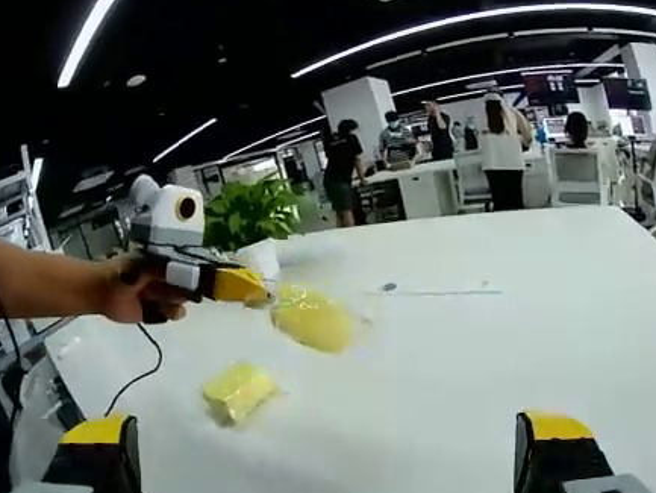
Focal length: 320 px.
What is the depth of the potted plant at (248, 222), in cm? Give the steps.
Physical span ≈ 23.8 cm
Opposite edges: (236, 254), (265, 179)
Span in pixels = √((265 - 236)² + (254 - 179)²) = 80 px
Distance from the camera = focal length × physical span / span in pixels = 320 × 23.8 / 80 = 95.2 cm
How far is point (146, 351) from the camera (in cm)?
72.5
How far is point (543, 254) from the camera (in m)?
0.604
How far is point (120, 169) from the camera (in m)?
4.856
